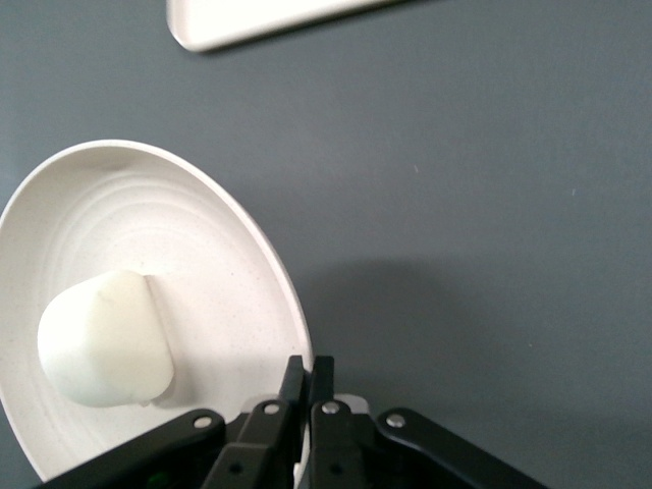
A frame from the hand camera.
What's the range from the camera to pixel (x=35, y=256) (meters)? About 0.212 meters.
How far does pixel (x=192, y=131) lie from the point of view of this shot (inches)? About 14.6 inches.
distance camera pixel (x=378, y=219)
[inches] About 12.1 inches.
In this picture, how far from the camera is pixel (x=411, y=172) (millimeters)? About 299 millimeters.
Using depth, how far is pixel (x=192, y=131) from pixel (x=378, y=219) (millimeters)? About 200 millimeters.
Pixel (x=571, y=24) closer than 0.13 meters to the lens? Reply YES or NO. NO.
